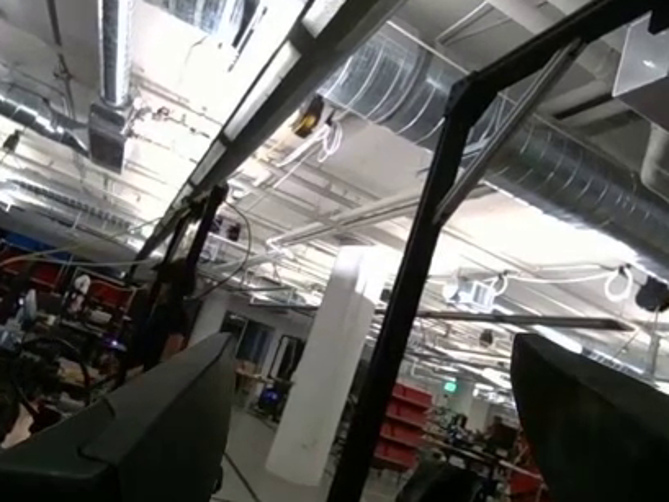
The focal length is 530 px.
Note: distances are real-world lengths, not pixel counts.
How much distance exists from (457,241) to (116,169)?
3.489 metres

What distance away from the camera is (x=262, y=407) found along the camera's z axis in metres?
5.781

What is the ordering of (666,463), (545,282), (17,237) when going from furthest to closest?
(17,237), (545,282), (666,463)

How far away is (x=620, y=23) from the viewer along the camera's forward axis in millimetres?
582

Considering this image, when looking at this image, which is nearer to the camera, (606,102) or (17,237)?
(606,102)

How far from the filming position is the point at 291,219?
5830mm

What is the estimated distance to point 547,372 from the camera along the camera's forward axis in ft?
0.297

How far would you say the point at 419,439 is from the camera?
5.309 meters

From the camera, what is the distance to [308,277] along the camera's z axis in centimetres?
598.5

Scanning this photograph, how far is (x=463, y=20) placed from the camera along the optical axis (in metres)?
2.446

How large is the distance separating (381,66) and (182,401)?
262.8 centimetres

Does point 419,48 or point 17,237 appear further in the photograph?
point 17,237

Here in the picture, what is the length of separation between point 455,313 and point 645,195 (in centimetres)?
274.1

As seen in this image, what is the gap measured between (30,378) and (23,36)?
3.845 metres

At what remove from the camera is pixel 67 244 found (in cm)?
563.0

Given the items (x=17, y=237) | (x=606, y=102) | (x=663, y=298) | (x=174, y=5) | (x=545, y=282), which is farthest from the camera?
(x=17, y=237)

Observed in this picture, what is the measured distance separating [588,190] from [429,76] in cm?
114.7

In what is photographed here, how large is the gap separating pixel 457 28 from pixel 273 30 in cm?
85.6

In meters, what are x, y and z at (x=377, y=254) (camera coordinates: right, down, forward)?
(0.414, 0.035, 5.206)

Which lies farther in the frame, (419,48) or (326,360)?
(326,360)

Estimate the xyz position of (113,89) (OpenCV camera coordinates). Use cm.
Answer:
(-175.2, -128.2, 421.1)

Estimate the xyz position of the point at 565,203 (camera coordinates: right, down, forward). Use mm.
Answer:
(1308, -268, 3017)

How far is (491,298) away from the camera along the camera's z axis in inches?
210.02
